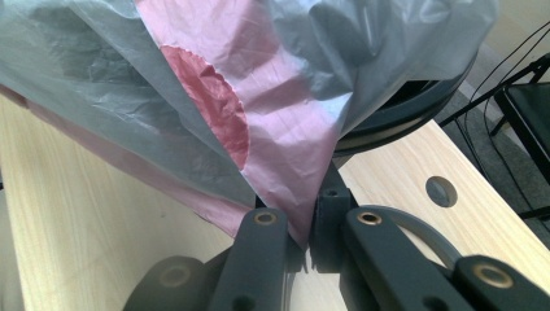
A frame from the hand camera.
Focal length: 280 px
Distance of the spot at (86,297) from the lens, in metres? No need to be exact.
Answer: 0.29 metres
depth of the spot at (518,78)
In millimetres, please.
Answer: 942 millimetres
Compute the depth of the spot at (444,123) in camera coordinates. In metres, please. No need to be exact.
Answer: 1.17 metres
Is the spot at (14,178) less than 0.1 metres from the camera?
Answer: no
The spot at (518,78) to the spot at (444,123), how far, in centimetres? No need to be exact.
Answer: 29 centimetres
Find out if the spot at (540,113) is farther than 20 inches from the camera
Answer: yes
